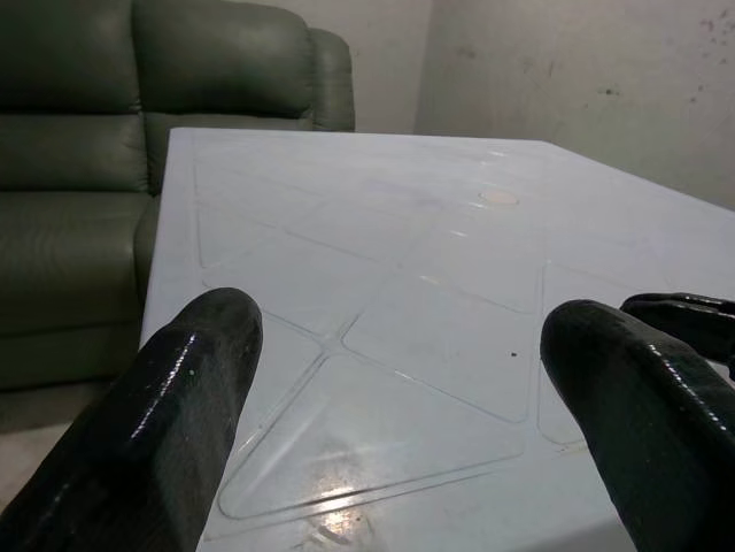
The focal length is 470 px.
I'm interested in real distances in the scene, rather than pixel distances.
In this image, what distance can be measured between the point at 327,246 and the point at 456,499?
9.76 inches

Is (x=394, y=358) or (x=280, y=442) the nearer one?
(x=280, y=442)

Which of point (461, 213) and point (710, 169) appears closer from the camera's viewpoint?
point (461, 213)

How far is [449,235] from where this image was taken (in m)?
0.45

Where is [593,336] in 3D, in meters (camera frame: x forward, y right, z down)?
(0.086, 0.041, 0.011)

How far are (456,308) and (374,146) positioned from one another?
52.9 centimetres

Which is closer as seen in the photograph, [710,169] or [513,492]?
[513,492]

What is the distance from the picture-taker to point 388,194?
545 millimetres

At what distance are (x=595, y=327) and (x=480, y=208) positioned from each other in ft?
1.53

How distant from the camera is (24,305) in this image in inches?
36.08

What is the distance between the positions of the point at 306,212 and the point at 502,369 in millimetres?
271

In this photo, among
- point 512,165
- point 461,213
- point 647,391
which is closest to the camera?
point 647,391

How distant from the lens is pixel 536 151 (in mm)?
882

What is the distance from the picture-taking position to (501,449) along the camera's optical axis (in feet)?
0.69

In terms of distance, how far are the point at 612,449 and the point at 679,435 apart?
17mm

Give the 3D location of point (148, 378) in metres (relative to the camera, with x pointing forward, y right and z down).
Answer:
(0.066, -0.032, 0.015)

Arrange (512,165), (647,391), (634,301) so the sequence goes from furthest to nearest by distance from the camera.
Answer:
(512,165), (634,301), (647,391)

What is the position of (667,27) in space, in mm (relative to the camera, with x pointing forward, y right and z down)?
(958, 602, -507)

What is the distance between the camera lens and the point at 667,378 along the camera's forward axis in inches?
2.67

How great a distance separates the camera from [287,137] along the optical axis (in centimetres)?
77.8

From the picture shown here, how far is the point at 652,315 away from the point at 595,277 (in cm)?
17.7

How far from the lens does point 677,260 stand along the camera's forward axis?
45.7 centimetres

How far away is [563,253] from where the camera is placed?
1.442ft
